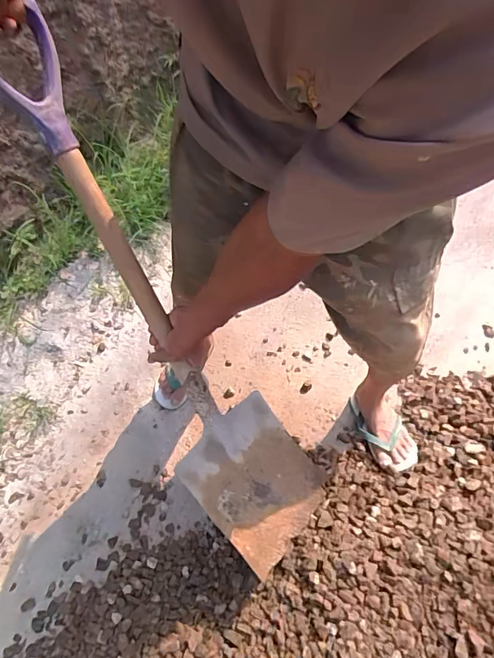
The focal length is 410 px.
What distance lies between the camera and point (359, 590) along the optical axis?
77.5 centimetres

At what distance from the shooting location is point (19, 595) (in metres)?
0.903

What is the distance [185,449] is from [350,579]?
19.96 inches

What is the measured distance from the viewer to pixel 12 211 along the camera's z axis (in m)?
1.256

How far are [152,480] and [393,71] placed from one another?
1.033 metres

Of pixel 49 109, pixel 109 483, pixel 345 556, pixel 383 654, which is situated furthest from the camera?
pixel 109 483

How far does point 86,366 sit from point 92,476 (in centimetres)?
34.8

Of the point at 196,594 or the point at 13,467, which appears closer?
the point at 196,594

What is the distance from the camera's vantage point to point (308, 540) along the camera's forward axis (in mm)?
871

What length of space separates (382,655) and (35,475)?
2.991 ft

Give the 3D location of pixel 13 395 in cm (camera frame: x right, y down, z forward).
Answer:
(-70.2, 20.1, 116.8)

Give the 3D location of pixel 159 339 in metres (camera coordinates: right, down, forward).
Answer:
(-0.146, 0.020, 0.669)

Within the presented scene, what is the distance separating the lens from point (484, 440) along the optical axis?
3.398 feet

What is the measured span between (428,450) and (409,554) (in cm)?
29.8

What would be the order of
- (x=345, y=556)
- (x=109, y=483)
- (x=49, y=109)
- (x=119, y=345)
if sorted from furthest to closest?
(x=119, y=345) → (x=109, y=483) → (x=345, y=556) → (x=49, y=109)

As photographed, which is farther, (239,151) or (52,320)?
(52,320)

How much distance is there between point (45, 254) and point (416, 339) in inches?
47.87

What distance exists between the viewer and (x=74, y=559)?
947 millimetres

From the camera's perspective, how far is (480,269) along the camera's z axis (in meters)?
1.405

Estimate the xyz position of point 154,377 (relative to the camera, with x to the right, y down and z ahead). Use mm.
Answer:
(-278, 146, 1187)

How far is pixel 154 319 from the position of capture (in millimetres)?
654

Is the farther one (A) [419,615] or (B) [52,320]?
(B) [52,320]

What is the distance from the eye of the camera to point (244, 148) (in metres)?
0.522
